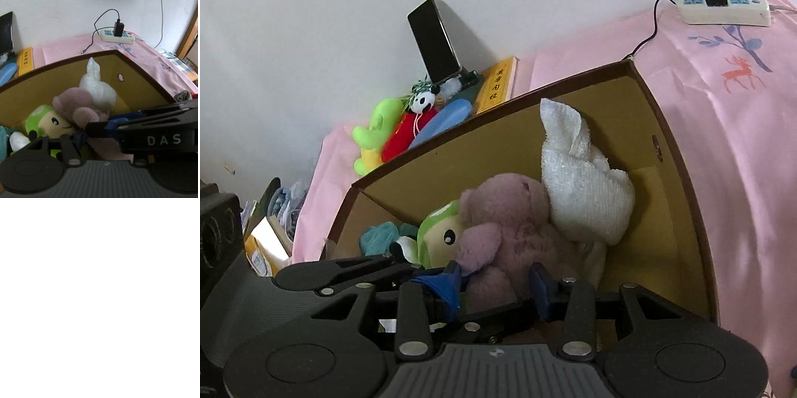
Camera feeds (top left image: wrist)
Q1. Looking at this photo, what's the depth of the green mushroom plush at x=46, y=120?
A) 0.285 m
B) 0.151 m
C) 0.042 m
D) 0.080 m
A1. B) 0.151 m

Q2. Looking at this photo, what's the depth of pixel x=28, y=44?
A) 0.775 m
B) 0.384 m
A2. B) 0.384 m

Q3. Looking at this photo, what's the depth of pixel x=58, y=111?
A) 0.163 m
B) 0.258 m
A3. A) 0.163 m

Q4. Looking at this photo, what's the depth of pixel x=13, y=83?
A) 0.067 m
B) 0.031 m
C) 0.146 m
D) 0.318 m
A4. C) 0.146 m

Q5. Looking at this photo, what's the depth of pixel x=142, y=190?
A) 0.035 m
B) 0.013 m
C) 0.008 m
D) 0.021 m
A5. A) 0.035 m

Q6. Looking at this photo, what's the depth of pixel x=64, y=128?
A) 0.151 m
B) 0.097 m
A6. A) 0.151 m

